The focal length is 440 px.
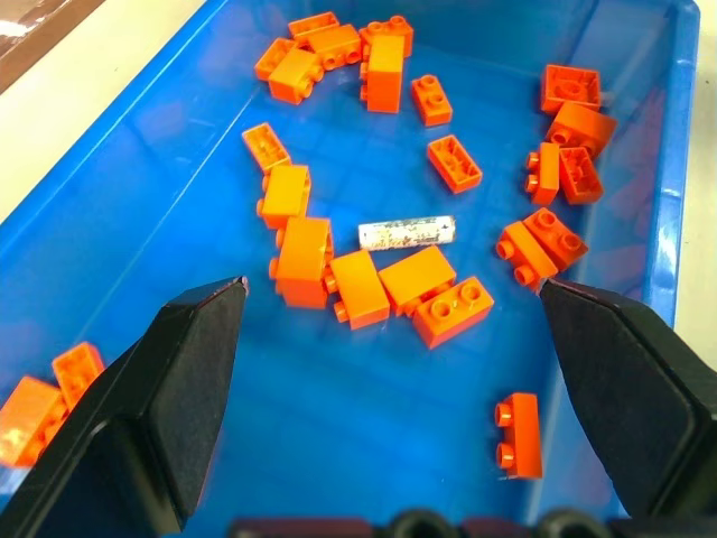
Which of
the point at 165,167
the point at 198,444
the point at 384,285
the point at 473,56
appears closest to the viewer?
the point at 198,444

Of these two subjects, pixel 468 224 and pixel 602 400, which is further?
pixel 468 224

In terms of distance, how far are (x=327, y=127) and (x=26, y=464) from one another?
209 mm

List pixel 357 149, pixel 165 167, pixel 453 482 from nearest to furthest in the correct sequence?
1. pixel 453 482
2. pixel 165 167
3. pixel 357 149

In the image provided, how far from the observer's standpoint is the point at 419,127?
254mm

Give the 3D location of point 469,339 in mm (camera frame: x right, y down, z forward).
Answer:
(49, 30, 195)

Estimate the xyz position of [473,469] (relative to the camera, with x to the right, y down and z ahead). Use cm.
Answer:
(4.4, 7.7, 17.0)

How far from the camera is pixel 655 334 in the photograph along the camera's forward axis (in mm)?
68

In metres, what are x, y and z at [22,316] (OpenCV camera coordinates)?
(-0.129, 0.018, 0.168)

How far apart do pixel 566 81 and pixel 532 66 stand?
0.025m

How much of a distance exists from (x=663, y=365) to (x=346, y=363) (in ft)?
0.458

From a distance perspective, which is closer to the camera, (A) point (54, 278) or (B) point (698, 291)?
(A) point (54, 278)

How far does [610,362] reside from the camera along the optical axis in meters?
0.073

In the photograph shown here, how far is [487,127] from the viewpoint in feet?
0.828

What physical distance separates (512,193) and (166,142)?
0.175m

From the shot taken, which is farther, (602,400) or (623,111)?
(623,111)

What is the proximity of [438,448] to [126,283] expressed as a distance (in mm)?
160

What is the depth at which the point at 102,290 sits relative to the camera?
7.99 inches

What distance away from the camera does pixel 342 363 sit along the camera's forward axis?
0.628 feet

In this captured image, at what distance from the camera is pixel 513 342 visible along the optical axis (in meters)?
0.194

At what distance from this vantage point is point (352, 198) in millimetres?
231

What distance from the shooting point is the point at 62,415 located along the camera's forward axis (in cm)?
16.9
